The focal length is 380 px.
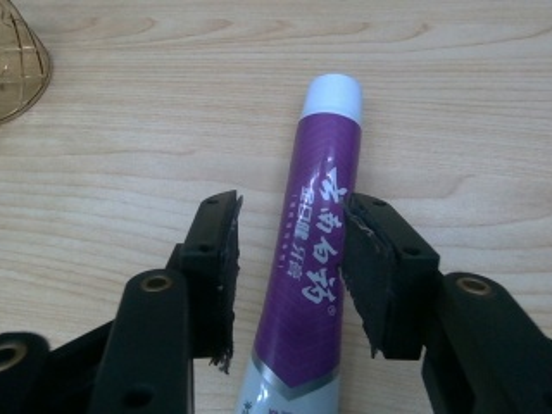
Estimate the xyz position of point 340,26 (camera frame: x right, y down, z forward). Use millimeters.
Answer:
(38, -108, 226)

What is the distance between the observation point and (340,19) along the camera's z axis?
22.8 centimetres

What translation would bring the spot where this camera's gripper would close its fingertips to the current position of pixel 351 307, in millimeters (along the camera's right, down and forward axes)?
(29, 37, 49)

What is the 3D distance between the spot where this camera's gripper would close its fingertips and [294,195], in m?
0.044

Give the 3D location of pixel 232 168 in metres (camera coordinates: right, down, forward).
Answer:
(-0.023, -0.020, 0.192)

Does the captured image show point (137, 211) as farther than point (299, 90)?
No

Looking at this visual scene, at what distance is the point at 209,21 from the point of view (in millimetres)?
235

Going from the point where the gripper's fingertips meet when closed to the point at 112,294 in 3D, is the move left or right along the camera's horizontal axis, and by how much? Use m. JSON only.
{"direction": "left", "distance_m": 0.078}

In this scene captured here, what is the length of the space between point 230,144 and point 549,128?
158 mm

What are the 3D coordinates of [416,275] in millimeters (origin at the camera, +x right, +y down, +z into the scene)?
(27, 13, 75)

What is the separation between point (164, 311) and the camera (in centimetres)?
6.4

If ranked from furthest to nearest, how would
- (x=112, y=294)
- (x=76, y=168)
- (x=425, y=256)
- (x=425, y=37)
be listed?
(x=425, y=37)
(x=76, y=168)
(x=112, y=294)
(x=425, y=256)

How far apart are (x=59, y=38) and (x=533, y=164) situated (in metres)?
0.285

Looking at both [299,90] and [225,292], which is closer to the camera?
[225,292]

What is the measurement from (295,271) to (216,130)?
0.320ft

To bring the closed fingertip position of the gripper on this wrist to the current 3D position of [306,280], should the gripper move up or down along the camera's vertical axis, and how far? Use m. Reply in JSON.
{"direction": "down", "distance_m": 0.021}

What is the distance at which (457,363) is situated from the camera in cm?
6.5

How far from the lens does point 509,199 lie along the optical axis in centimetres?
17.7

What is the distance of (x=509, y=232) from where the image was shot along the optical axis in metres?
0.171

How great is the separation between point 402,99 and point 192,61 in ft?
0.403

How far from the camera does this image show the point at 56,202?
0.190 m

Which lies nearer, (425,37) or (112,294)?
(112,294)

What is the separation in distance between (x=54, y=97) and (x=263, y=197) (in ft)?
0.479

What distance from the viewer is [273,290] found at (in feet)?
0.467

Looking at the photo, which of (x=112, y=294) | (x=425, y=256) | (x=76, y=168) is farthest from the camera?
(x=76, y=168)

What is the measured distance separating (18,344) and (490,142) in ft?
0.670

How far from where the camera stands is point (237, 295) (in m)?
0.166
